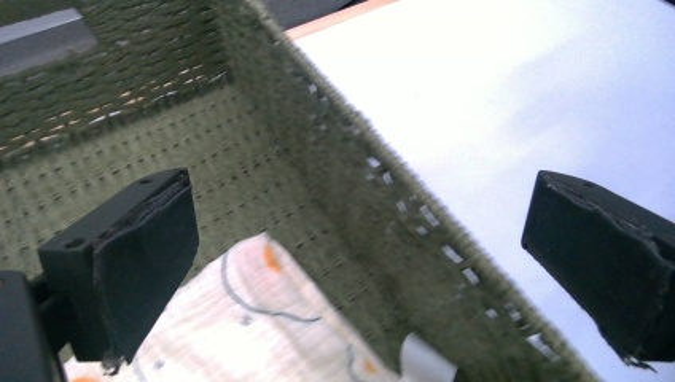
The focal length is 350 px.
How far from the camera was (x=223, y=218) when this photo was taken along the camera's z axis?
0.826 ft

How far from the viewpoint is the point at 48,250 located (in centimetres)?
5.8

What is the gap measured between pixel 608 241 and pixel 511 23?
0.398m

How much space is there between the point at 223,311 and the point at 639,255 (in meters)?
0.189

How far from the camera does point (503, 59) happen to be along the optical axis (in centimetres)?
35.3

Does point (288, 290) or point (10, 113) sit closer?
point (288, 290)

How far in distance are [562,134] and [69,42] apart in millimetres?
400

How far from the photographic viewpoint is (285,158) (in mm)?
277

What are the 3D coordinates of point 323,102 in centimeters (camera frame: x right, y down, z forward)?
(-0.7, -4.3, 16.9)

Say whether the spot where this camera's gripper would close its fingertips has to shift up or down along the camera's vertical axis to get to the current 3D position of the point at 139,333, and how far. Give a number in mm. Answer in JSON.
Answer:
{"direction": "down", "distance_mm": 27}

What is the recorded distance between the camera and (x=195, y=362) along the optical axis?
0.596ft

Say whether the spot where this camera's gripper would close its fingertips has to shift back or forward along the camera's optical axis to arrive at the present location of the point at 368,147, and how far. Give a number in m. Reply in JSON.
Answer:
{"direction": "forward", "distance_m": 0.040}

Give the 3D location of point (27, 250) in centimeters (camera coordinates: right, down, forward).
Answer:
(-21.2, 4.1, 23.5)

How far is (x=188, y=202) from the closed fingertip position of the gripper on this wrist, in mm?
53

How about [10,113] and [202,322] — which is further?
[10,113]

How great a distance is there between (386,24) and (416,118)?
136 mm

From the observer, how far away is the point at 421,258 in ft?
0.530

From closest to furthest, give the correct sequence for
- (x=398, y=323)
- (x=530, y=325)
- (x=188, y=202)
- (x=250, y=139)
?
1. (x=188, y=202)
2. (x=530, y=325)
3. (x=398, y=323)
4. (x=250, y=139)

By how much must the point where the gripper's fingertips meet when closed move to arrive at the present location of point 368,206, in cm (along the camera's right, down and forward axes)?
(0.6, 0.6, 7.2)

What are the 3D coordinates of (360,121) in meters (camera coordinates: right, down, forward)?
(0.010, -0.031, 0.153)

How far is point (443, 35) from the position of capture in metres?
0.370

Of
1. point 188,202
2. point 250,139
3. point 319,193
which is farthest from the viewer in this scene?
point 250,139

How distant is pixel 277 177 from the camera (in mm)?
271

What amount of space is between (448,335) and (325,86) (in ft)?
0.455

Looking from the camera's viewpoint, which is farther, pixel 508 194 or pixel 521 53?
pixel 521 53

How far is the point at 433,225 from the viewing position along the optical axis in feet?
0.453

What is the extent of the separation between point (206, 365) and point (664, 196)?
1.175 ft
